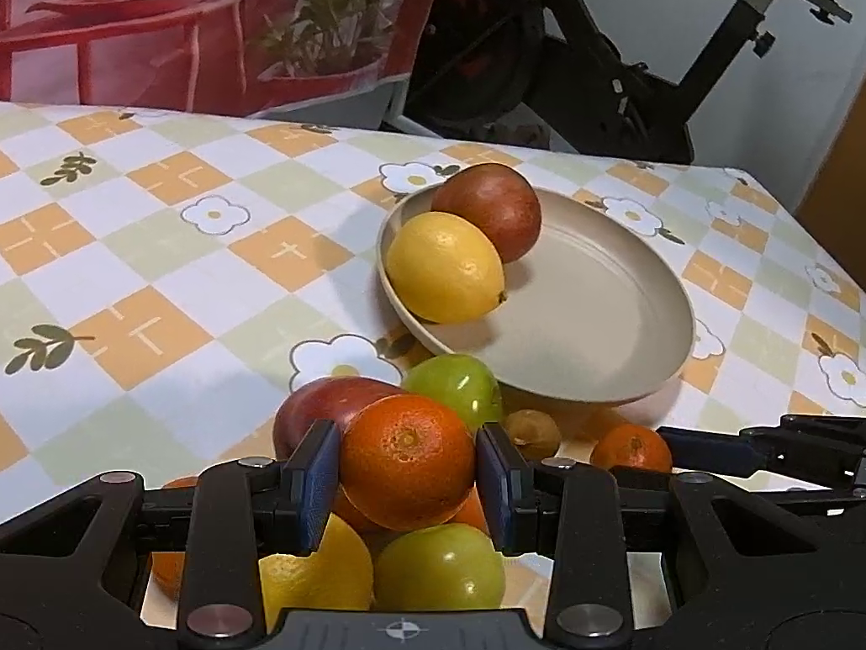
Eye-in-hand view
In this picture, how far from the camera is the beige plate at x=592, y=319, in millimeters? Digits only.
371

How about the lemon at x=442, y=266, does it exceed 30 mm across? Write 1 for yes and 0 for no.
1

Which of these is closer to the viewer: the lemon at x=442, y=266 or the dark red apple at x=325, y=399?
dark red apple

